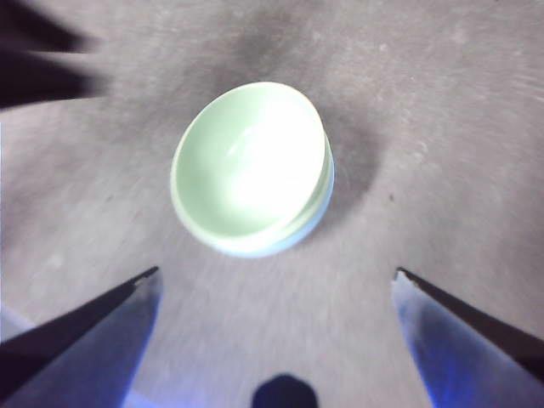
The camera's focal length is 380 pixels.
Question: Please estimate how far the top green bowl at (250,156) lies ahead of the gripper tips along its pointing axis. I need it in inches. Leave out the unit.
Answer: 10.3

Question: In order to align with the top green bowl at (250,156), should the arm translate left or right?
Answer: left

